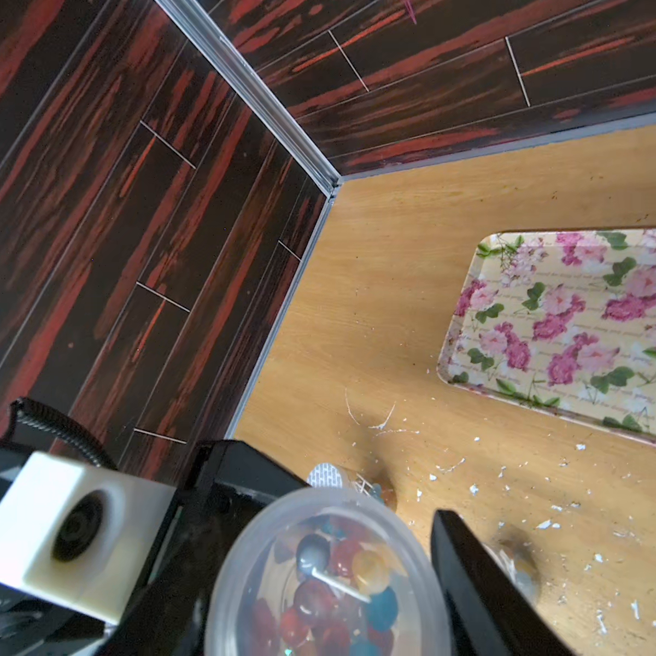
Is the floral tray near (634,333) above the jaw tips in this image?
Yes.
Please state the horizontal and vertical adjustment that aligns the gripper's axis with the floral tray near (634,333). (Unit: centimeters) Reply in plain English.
Go 32.1 centimeters to the right and 8.8 centimeters down.
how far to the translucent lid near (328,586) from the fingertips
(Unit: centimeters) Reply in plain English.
Around 1.1 centimeters, I'd say.
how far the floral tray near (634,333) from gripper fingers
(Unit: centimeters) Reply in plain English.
About 43.1 centimeters from the floral tray near (634,333).
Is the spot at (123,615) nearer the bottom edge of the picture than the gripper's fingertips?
Yes.
